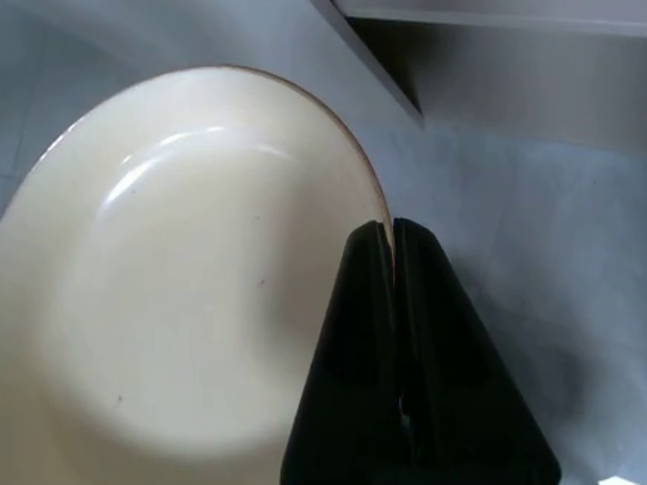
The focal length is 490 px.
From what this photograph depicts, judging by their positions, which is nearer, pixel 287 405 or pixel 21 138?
pixel 287 405

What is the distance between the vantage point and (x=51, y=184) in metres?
0.179

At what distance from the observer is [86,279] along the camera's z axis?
0.600ft

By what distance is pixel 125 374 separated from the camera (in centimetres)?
17.2

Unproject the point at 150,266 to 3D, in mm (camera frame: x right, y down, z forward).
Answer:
(-62, 9, 180)

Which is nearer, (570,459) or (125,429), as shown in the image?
(125,429)

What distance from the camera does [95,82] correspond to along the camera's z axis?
0.721m

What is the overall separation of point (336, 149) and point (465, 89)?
0.574 m

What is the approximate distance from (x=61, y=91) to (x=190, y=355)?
2.121ft

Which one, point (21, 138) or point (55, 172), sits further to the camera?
point (21, 138)

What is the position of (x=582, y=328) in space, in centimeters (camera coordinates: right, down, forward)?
(37.8, 12.6, 68.4)

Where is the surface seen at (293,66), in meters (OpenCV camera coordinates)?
(-0.033, -0.195, 0.541)

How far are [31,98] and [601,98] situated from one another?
723mm

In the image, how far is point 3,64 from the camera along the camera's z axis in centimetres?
61.3

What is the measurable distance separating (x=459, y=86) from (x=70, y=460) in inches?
25.15

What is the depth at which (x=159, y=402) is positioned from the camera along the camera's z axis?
16.6 cm

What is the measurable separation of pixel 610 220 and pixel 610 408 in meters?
0.270

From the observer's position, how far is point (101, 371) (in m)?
0.173

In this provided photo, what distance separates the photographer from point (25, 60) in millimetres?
632

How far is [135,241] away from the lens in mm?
183

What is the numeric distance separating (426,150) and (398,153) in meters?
0.049
